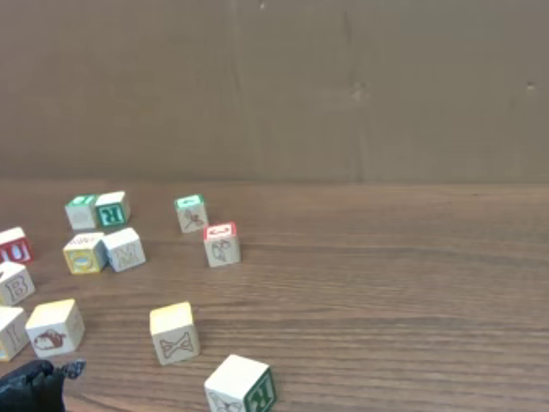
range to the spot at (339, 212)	59 centimeters
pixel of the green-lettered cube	(240, 393)
